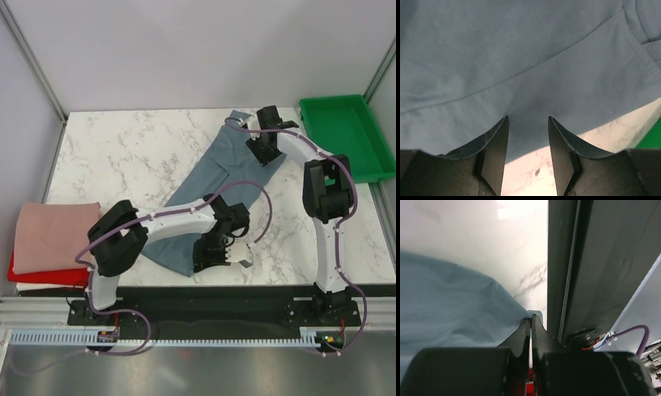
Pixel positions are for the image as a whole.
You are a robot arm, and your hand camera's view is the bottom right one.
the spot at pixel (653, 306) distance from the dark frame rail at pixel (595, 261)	10.5 inches
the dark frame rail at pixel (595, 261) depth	7.0 inches
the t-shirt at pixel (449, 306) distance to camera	5.9 inches
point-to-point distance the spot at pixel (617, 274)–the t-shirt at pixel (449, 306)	7.9 inches
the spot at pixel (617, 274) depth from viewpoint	8.1 inches
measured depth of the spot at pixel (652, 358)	42.9 inches
